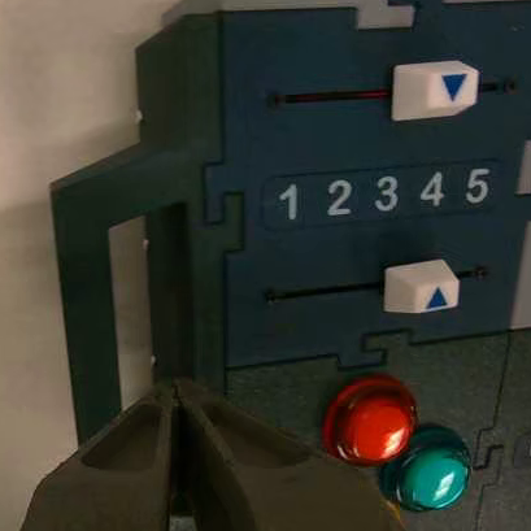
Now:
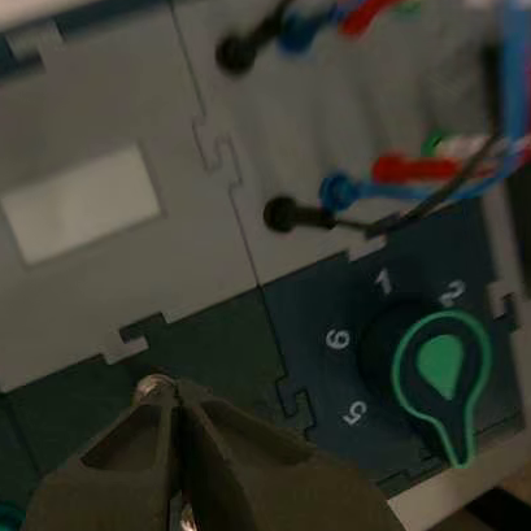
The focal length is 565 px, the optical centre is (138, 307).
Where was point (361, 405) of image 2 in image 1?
out of view
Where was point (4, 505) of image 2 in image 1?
[456, 436]
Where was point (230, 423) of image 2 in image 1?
on the gripper
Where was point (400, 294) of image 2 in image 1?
out of view
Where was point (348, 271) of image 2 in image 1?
out of view
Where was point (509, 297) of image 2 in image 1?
out of view
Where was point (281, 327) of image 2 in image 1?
out of view
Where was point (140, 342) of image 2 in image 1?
out of view
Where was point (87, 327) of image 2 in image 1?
out of view
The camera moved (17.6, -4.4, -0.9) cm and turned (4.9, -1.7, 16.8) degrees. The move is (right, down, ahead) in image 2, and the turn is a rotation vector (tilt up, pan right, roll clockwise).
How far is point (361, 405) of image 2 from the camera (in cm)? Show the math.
In image 1: out of view, so can't triangulate
Depth: about 22.5 cm
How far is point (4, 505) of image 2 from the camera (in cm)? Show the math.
In image 1: (456, 436)
Lens distortion: small
Corrected for the turn = (456, 436) rotated by (-4.9, 1.7, -16.8) degrees = (516, 386)
Parallax in x = 516 - 4 = 512 px
Pixels from centre = 516 - 138 = 378 px
Depth = (focal length * move right - pixels from centre * move ahead) / parallax = (565 * 17.6 - 378 * (-0.9)) / 512 = (9944 - (-340.2)) / 512 = 10284.2 / 512 = 20.1 cm
